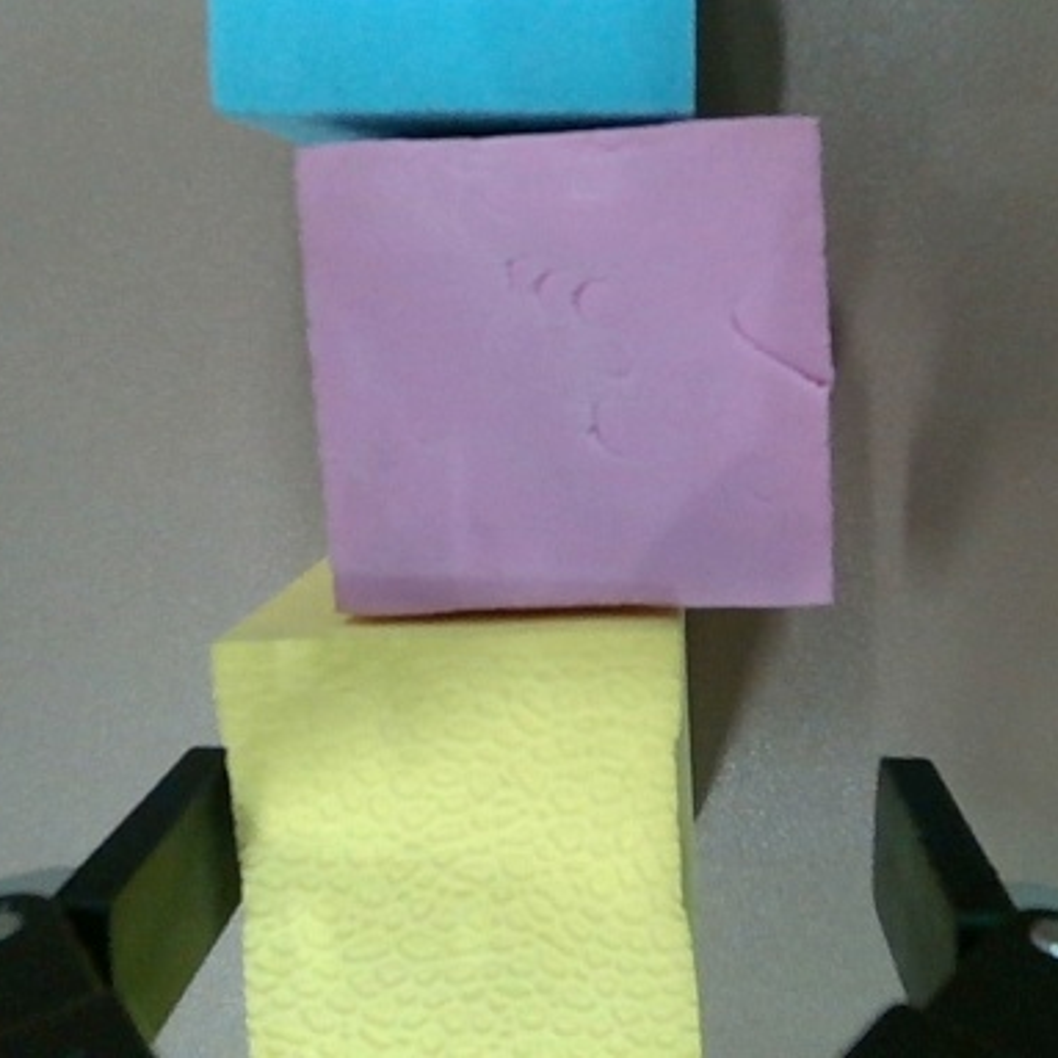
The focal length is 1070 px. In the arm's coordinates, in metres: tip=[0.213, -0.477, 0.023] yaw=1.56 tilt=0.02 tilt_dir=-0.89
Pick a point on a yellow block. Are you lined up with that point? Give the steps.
Yellow block: pixel (462, 838)
Going straight down, the gripper lands at: (562, 812)
Gap right in the image ≈ -0.010 m
Gap up in the image ≈ 0.012 m, after correcting for the viewing angle (in raw pixels, the point is below the landing spot)
Image right, in the arm's axes = (cos(yaw), sin(yaw)) = (cos(1.56), sin(1.56)) = (0.011, 1.000)
Image up, in the arm's axes = (-sin(yaw), cos(yaw)) = (-1.000, 0.011)
Move = gap right · image right + gap up · image up = -0.010 · (0.011, 1.000) + 0.012 · (-1.000, 0.011) = (-0.012, -0.010) m
Target = tip + move = (0.213, -0.477) + (-0.012, -0.010) = (0.201, -0.487) m
Distance to move = √((-0.012)² + (-0.010)²) = 0.016 m
Lined up (within 0.02 m)? 0.016 < 0.02, so yes
